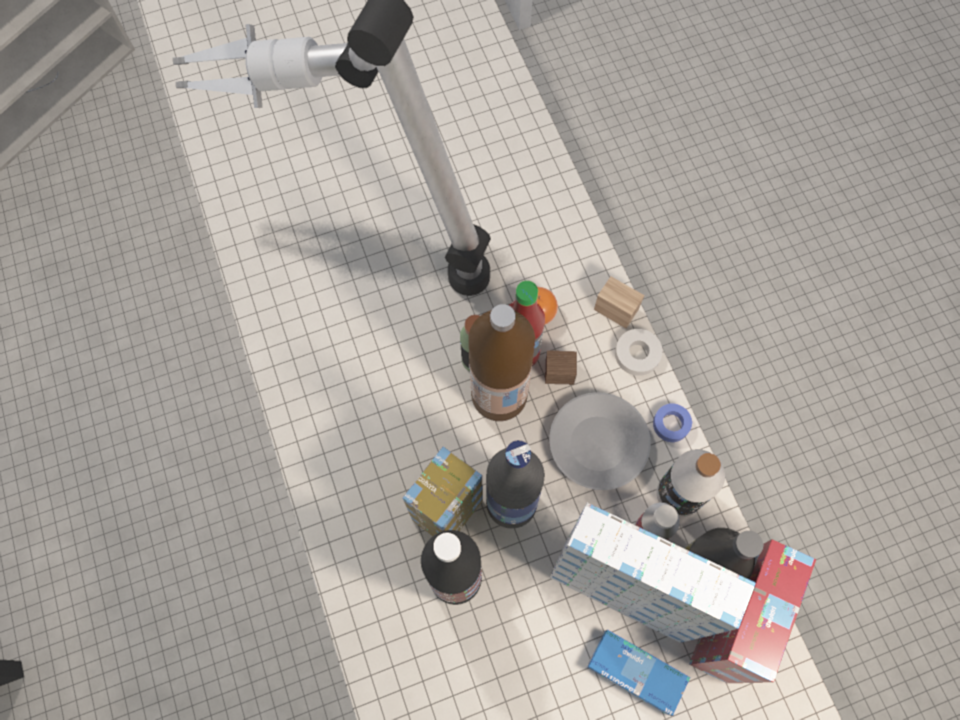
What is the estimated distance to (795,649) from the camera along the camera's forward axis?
1.25 meters

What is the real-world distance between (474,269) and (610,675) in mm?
611

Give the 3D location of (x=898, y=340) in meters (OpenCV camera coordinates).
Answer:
(0.985, -0.046, 2.091)

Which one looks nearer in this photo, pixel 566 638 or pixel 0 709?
pixel 566 638

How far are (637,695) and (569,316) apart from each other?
57.5 cm

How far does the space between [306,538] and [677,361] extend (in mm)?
1083

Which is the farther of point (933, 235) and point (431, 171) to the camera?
point (933, 235)

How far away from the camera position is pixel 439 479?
1.17m

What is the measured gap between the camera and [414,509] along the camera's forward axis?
1175mm

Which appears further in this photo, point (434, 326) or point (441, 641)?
point (434, 326)

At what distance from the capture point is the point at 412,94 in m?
1.03

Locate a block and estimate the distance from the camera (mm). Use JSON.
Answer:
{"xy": [618, 302], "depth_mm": 1375}

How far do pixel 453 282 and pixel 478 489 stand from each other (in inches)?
14.31

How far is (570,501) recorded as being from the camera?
4.345 feet

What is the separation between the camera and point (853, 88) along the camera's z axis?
2.34 metres

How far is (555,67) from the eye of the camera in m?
2.37

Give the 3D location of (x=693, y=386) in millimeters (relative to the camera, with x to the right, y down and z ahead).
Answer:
(494, 61, 2055)

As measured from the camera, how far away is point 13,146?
2.28 metres
